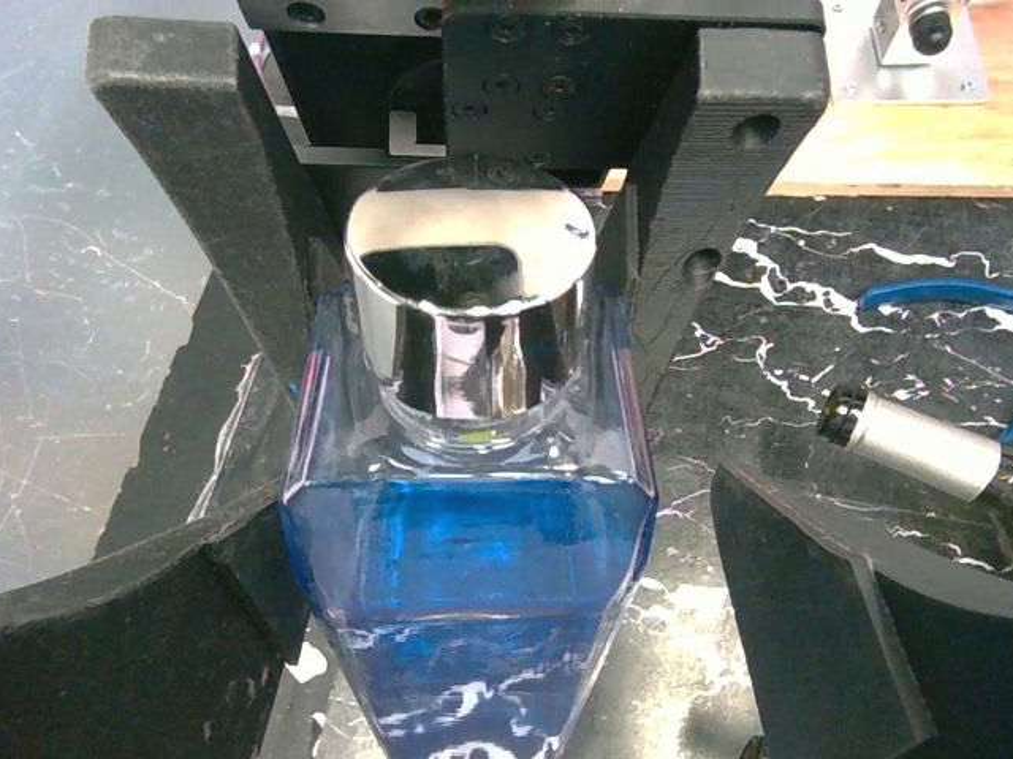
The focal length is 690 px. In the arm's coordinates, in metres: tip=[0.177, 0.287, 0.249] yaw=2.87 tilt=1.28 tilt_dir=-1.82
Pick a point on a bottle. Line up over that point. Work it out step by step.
Bottle: pixel (467, 513)
Spot straight below the gripper: (522, 474)
Offset right in the image ≈ -0.005 m
Offset up in the image ≈ -0.018 m
Image right, in the arm's axes = (cos(yaw), sin(yaw)) = (cos(2.87), sin(2.87)) = (-0.963, 0.268)
Image up, in the arm's axes = (-sin(yaw), cos(yaw)) = (-0.268, -0.963)
Move = offset right × image right + offset up × image up = -0.005 × (-0.963, 0.268) + (-0.018) × (-0.268, -0.963) = (0.010, 0.016) m
Goal = tip + move = (0.177, 0.287) + (0.010, 0.016) = (0.187, 0.303) m
Distance to move = √(0.010² + 0.016²) = 0.019 m
Already lined up (within 0.02 m)? 0.019 < 0.02, so yes
